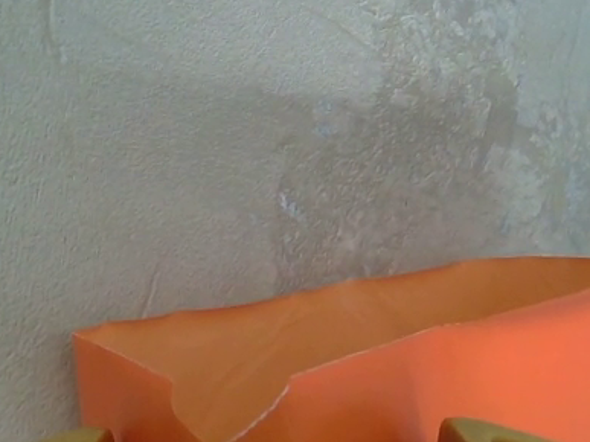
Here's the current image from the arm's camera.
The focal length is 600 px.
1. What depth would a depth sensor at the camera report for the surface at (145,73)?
approximately 13.4 cm
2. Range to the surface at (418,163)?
approximately 19.6 cm
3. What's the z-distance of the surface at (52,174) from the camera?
approximately 12.0 cm
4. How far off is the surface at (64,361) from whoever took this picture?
approximately 12.0 cm
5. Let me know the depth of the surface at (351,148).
approximately 17.6 cm
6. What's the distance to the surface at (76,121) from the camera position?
approximately 12.4 cm
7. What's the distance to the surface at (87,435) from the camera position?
approximately 8.5 cm
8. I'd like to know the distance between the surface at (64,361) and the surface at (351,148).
approximately 9.9 cm
